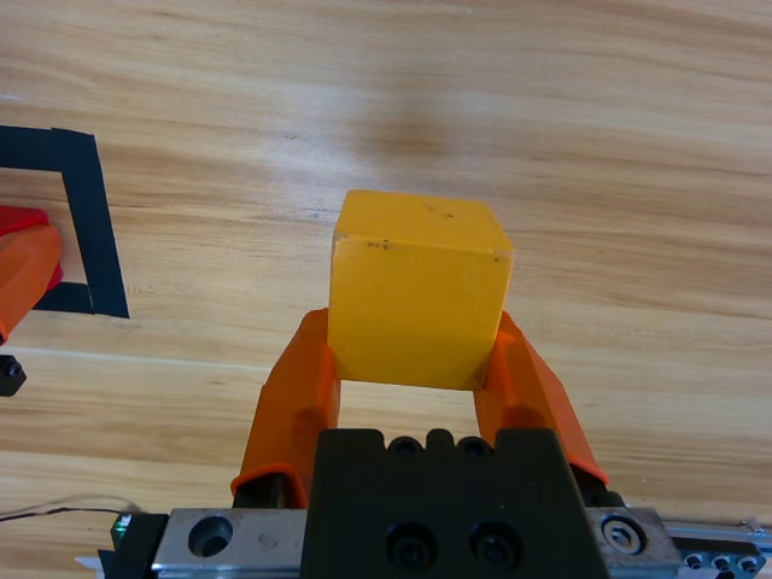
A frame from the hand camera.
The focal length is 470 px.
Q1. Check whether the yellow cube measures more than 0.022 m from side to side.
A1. Yes

